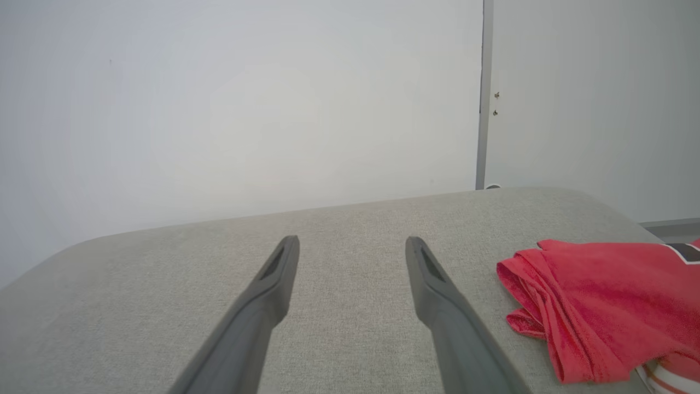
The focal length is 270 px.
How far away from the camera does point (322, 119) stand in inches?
23.80

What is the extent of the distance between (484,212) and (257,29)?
0.543 meters

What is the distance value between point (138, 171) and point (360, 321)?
71.1 cm

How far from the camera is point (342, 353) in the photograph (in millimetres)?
227

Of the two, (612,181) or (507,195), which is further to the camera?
(612,181)

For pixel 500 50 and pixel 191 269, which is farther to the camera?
pixel 500 50

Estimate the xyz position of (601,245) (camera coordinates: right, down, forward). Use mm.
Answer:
(229, 43, 237)

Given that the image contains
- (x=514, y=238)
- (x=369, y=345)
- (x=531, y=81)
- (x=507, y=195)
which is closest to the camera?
(x=369, y=345)

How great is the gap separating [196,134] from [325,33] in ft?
1.223

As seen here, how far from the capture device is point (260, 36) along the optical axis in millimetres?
536

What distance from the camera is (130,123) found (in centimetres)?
61.6

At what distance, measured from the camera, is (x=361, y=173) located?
65.4 centimetres

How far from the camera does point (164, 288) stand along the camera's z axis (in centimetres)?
34.0

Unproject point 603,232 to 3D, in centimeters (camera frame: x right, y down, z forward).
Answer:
(30.4, 4.1, 31.2)

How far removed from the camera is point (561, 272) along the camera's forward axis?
0.222 m

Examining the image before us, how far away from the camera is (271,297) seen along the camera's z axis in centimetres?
8.0

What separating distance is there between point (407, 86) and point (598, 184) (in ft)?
1.799

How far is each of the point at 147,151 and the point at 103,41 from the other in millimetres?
245

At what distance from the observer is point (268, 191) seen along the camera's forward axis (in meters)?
0.683

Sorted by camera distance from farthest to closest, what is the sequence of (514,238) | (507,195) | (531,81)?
(531,81) > (507,195) > (514,238)

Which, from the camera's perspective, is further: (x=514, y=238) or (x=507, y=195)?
(x=507, y=195)

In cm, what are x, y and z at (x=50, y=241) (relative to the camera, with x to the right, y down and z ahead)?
(-91.6, 13.1, 77.3)
